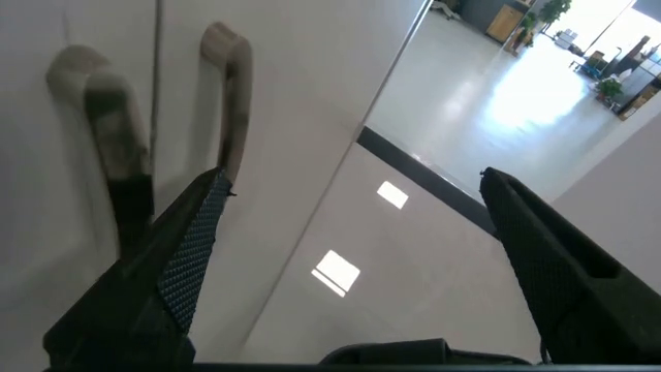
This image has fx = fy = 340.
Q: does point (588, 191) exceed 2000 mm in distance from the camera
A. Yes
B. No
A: B.
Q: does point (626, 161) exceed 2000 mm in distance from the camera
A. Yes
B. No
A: B.
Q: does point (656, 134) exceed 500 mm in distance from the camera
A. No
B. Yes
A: B.
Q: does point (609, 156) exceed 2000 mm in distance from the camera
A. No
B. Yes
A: A.
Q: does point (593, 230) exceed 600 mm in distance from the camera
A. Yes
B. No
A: A.
